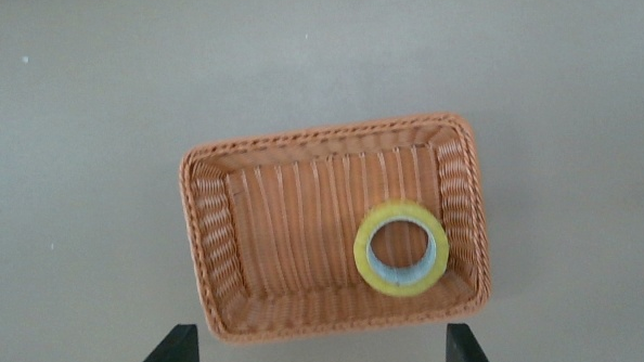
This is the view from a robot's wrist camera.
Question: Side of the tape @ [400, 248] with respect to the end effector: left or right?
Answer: right

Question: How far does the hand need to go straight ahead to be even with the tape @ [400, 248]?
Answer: 15 inches

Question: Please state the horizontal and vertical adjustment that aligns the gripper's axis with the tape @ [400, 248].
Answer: 3 inches right and 3 inches down

